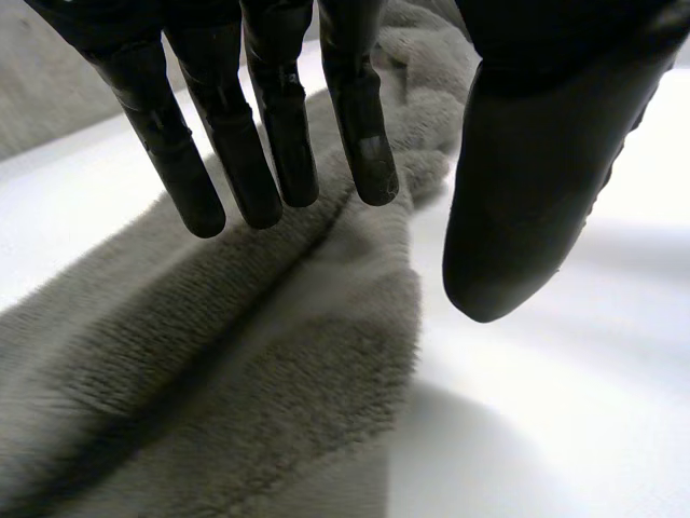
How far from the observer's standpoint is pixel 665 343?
8.47 inches

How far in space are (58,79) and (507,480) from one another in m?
0.782

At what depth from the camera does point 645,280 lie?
0.249 m

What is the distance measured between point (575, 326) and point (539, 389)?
0.048 metres

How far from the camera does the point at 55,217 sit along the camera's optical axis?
1.394 ft

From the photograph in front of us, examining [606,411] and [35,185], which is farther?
[35,185]

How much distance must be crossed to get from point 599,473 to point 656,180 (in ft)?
0.832

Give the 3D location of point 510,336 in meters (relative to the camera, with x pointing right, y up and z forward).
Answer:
(0.089, -0.040, 0.230)

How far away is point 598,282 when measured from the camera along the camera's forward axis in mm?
252

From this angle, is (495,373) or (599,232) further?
(599,232)

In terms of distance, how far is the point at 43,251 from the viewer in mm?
373

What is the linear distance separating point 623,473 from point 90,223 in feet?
1.468

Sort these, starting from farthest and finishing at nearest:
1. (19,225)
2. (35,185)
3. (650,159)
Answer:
(35,185), (19,225), (650,159)

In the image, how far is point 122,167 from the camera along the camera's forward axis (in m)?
0.507

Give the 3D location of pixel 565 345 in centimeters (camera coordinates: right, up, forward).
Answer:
(11.6, -4.4, 22.1)

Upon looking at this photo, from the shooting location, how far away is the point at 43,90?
0.628 meters

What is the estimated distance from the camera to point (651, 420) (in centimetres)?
18.7
